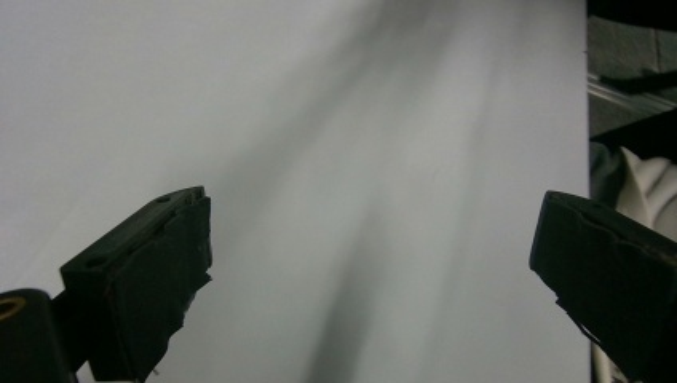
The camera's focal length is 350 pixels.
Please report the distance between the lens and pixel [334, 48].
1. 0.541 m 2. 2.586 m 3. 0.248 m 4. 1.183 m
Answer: 3
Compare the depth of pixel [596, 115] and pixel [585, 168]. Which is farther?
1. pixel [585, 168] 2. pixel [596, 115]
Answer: 2
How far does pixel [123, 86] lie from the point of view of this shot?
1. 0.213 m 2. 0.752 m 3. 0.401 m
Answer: 1
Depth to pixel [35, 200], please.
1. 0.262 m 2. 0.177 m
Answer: 2
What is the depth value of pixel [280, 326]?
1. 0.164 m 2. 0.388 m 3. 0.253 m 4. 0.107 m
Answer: 1
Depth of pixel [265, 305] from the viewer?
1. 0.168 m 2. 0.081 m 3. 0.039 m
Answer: 1
